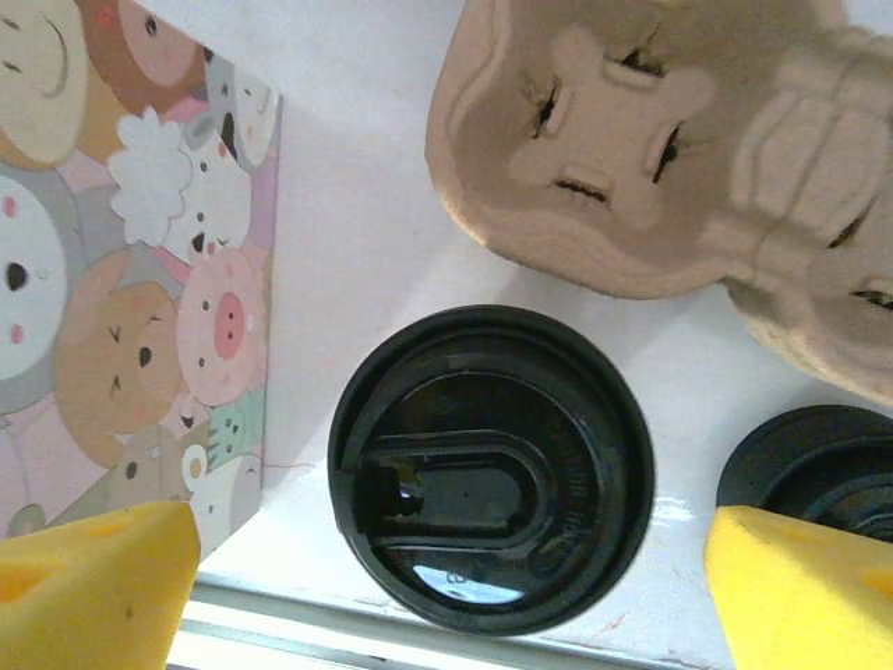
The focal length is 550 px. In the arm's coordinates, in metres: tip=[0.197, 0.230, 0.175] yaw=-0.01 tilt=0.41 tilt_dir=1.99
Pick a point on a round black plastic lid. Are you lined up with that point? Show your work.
Round black plastic lid: at (491, 461)
Spot straight below the gripper: (480, 456)
Offset right in the image ≈ 0.002 m
Offset up in the image ≈ -0.001 m
Image right, in the arm's axes = (cos(yaw), sin(yaw)) = (cos(-0.01), sin(-0.01)) = (1.000, -0.010)
Image up, in the arm's axes = (-sin(yaw), cos(yaw)) = (0.010, 1.000)
Move = offset right × image right + offset up × image up = 0.002 × (1.000, -0.010) + (-0.001) × (0.010, 1.000) = (0.002, -0.001) m
Target = tip + move = (0.197, 0.230) + (0.002, -0.001) = (0.199, 0.229) m
Distance to move = √(0.002² + (-0.001)²) = 0.002 m
Lined up (within 0.02 m)? 0.002 < 0.02, so yes
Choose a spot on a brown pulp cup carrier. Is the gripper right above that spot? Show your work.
Brown pulp cup carrier: at (631, 147)
Spot straight below the gripper: (480, 456)
Offset right in the image ≈ 0.043 m
Offset up in the image ≈ 0.090 m
Image right, in the arm's axes = (cos(yaw), sin(yaw)) = (cos(-0.01), sin(-0.01)) = (1.000, -0.010)
Image up, in the arm's axes = (-sin(yaw), cos(yaw)) = (0.010, 1.000)
Move = offset right × image right + offset up × image up = 0.043 × (1.000, -0.010) + 0.090 × (0.010, 1.000) = (0.044, 0.090) m
Target = tip + move = (0.197, 0.230) + (0.044, 0.090) = (0.241, 0.320) m
Distance to move = √(0.044² + 0.090²) = 0.100 m
Lined up (within 0.02 m)? 0.100 ≥ 0.02, so no
